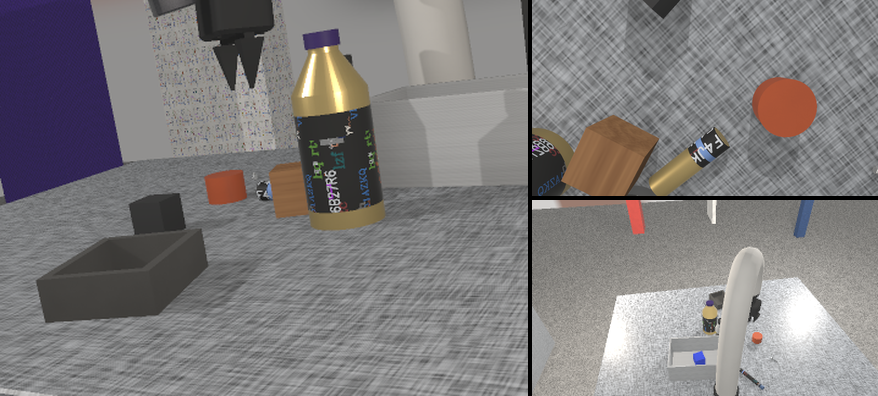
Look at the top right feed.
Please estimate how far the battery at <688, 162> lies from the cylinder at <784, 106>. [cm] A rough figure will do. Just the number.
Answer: 9
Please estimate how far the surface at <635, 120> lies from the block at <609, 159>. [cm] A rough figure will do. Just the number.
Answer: 5
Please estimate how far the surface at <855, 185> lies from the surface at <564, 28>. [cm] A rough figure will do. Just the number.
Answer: 28
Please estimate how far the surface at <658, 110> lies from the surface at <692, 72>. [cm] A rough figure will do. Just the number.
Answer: 4
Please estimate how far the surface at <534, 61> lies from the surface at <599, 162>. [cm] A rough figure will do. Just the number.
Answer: 11
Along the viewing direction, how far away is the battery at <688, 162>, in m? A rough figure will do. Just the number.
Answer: 0.19
